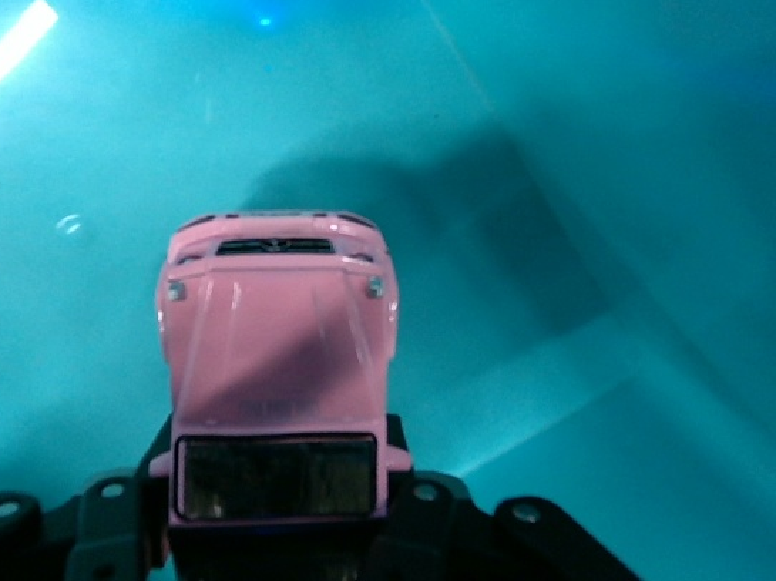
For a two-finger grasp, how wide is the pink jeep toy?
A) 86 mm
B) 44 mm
B) 44 mm

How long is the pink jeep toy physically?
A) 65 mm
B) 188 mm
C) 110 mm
A) 65 mm

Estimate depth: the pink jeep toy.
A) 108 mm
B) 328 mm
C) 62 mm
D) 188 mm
A) 108 mm

